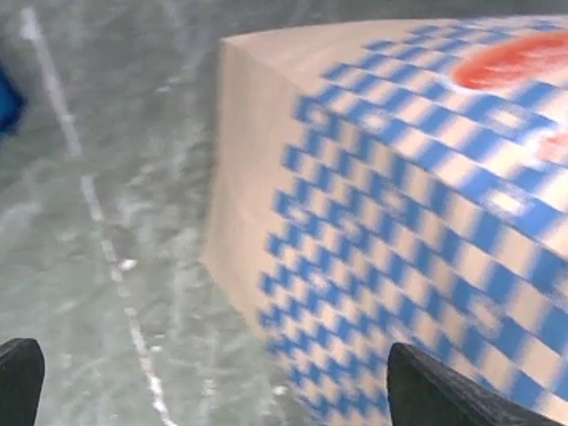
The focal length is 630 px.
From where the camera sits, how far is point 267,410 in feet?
1.441

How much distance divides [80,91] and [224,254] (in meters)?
0.143

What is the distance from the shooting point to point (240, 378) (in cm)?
43.3

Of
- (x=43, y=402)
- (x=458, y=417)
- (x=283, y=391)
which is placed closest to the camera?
(x=458, y=417)

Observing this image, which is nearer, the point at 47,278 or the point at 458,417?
the point at 458,417

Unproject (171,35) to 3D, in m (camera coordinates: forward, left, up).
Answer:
(0.436, 0.077, 0.120)

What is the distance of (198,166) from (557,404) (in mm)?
302

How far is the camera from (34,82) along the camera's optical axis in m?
0.398

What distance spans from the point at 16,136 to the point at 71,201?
53mm

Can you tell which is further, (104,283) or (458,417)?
(104,283)

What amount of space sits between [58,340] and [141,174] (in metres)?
0.122

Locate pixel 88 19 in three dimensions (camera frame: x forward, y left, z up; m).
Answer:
(0.415, 0.129, 0.126)

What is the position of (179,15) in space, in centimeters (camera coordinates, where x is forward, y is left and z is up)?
(43.9, 7.2, 13.5)

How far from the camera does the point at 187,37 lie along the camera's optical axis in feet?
1.442

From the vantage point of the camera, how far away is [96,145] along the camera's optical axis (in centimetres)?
40.9

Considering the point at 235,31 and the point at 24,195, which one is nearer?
the point at 24,195

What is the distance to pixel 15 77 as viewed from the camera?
39.4 centimetres

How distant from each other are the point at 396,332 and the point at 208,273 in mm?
207

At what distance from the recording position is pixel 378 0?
500mm

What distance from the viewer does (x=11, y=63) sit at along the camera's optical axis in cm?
39.4

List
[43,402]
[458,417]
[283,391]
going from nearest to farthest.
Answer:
[458,417] < [43,402] < [283,391]

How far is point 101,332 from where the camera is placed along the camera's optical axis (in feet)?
1.311
